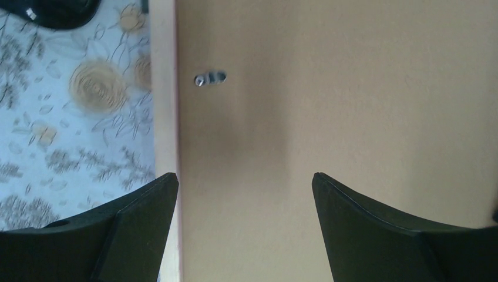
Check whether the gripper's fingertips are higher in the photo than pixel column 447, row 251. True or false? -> True.
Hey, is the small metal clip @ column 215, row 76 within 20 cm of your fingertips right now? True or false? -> True.
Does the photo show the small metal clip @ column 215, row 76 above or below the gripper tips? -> Above.
